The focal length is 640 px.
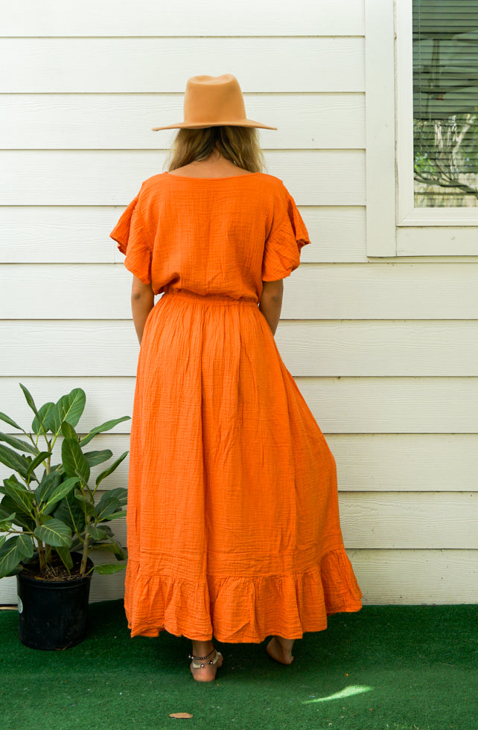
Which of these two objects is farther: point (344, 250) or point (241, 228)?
point (344, 250)

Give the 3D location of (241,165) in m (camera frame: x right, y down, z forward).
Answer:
(0.01, -0.57, 1.83)

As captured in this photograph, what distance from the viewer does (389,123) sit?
235 centimetres

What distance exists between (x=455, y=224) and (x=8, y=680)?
2.12 metres

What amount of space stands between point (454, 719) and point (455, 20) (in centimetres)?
234

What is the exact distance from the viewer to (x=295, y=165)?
2388 millimetres

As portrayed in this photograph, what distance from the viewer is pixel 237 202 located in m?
1.75

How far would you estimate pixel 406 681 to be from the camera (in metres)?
1.84

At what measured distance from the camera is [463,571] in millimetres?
2411

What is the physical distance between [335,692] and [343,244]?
149 centimetres

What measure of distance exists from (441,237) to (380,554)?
1210 millimetres

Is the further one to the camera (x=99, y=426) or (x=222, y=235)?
(x=99, y=426)

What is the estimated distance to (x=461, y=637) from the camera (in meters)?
2.16

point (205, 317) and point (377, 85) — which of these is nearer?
point (205, 317)

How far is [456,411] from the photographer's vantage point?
2409 mm

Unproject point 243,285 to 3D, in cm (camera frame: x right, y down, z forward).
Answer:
(1, -23, 183)

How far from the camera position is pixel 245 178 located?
177cm

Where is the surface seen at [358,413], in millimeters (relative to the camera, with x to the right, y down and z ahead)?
(450, 182, 2416)

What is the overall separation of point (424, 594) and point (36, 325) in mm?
1778

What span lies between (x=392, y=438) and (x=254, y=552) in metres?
0.88

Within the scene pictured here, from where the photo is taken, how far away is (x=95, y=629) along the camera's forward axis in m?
2.20
